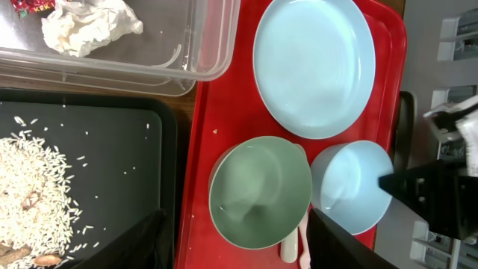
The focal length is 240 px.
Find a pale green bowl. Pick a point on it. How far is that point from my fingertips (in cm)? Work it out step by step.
Where the fingertips would meet: pixel (236, 220), depth ≈ 9.5 cm
Pale green bowl: pixel (261, 175), depth ≈ 29.6 cm
Forward = object depth − fingertip depth = 29.6 − 9.5 = 20.1 cm
Right of the fingertips ≈ 2.8 cm
Down from the fingertips ≈ 1.5 cm
Straight-line distance = √(forward² + right² + down²) = √(20.1² + 2.8² + 1.5²) = 20.3 cm
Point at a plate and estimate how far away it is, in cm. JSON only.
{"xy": [314, 51], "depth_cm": 30.8}
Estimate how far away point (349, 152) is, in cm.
34.0
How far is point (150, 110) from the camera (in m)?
0.242
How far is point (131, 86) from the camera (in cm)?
23.3
